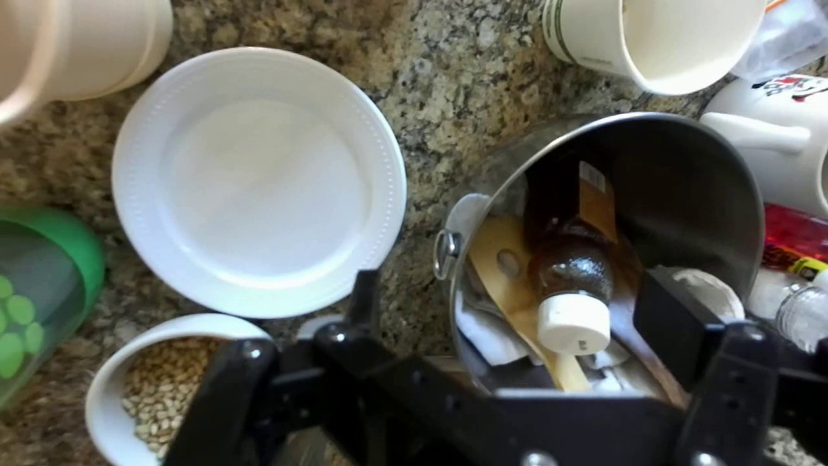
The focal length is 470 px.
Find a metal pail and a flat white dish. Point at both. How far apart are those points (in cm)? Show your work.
Metal pail: at (698, 168), depth: about 28.0 cm
Flat white dish: at (265, 188), depth: about 33.0 cm
Difference in the image plane: about 27.2 cm
Depth difference = 33.0 - 28.0 = 5.0 cm
Straight-line distance = sqrt(difference in the image plane^2 + depth difference^2) = sqrt(27.2^2 + 5.0^2) = 27.7 cm
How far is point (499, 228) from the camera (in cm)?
32.2
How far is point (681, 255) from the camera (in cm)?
32.7
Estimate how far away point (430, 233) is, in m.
0.374
